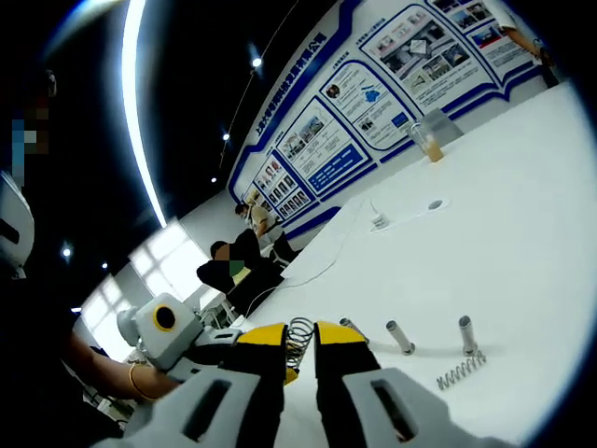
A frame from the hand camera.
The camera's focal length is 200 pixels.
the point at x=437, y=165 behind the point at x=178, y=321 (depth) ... 434mm
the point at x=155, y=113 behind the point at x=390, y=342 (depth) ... 1504mm
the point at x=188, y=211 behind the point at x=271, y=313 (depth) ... 3832mm
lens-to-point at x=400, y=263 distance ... 338mm
